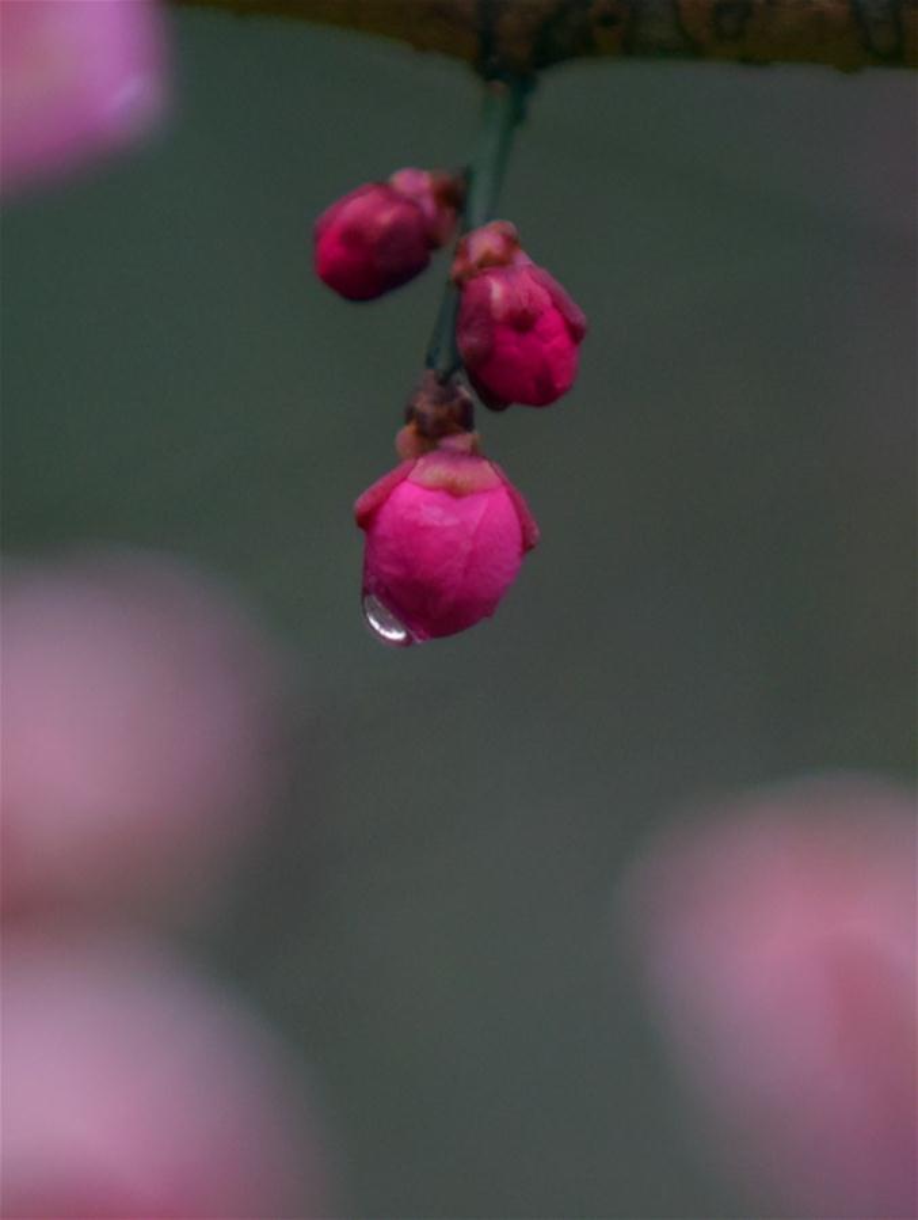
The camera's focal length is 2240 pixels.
how long is the green stem actually, not in the image
(in centimeters) Answer: ~1.5 centimetres.
What depth would a depth sensor at the camera report for the green stem in centimeters? Answer: ~11.1 centimetres.
